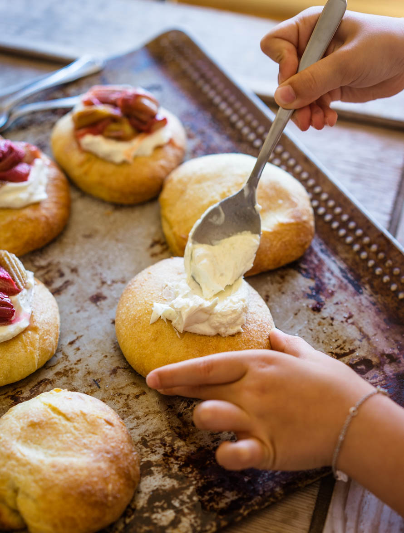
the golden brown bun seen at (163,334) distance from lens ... 38.1 centimeters
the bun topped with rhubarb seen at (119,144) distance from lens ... 47.4 centimeters
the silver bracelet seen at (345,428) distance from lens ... 32.0 centimeters
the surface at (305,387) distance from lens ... 32.9 centimeters
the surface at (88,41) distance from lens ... 64.6 centimeters
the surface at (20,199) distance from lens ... 43.9 centimeters
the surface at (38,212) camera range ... 44.7 centimeters
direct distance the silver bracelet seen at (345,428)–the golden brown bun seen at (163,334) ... 11.5 centimeters
